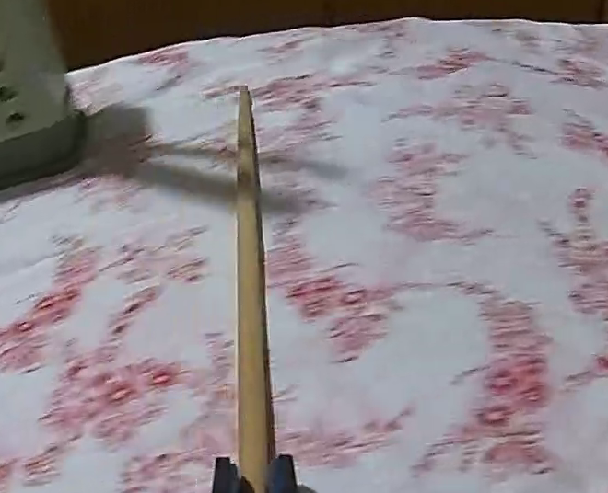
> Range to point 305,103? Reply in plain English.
Point 305,103 sits 0.277 m from the camera.
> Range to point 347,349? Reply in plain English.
Point 347,349 sits 0.162 m from the camera.
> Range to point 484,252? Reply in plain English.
Point 484,252 sits 0.190 m from the camera.
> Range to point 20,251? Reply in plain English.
Point 20,251 sits 0.209 m from the camera.
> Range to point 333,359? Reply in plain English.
Point 333,359 sits 0.160 m from the camera.
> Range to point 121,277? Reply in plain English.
Point 121,277 sits 0.192 m from the camera.
